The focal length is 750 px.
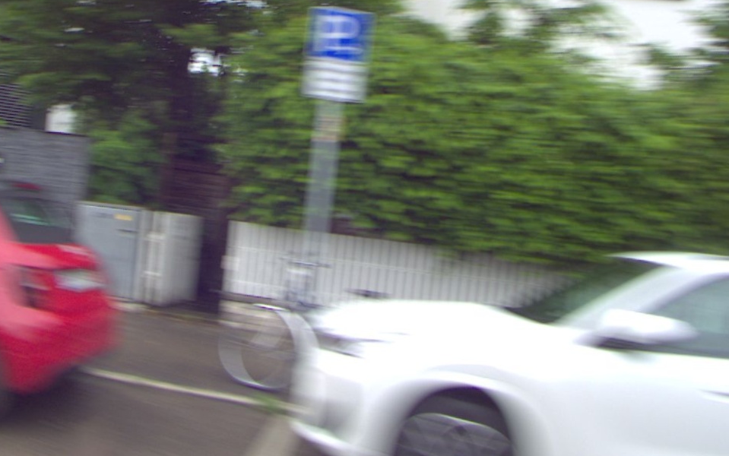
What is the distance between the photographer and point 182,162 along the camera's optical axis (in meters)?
10.8

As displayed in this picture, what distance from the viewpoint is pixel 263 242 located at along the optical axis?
28.1 ft

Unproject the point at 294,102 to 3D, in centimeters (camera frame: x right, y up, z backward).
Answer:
(-77, 130, -810)

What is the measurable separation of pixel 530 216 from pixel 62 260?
4.97 meters

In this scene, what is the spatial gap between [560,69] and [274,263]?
3.80 metres

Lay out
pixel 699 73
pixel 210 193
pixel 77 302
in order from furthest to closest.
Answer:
pixel 210 193, pixel 699 73, pixel 77 302

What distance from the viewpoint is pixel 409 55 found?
833cm

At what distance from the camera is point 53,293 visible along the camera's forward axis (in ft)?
15.0

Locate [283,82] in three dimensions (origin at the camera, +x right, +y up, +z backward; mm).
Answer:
(-903, 1535, -8165)

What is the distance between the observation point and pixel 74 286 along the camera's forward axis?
4.77 m

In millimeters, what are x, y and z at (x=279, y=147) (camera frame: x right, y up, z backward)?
(-943, 848, -8182)

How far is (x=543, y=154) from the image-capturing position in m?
8.11

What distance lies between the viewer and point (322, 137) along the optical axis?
803 centimetres

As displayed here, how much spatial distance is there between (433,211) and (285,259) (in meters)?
1.75

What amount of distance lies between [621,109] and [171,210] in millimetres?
6090

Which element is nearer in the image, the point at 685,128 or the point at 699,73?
the point at 685,128

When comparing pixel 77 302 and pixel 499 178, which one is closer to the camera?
pixel 77 302

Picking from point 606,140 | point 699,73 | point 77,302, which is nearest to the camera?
point 77,302

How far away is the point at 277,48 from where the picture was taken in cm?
840

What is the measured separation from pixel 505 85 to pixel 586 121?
89 cm

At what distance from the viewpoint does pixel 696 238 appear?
8.30 m

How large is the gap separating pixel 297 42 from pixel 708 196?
14.6ft

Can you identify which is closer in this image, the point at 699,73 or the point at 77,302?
the point at 77,302
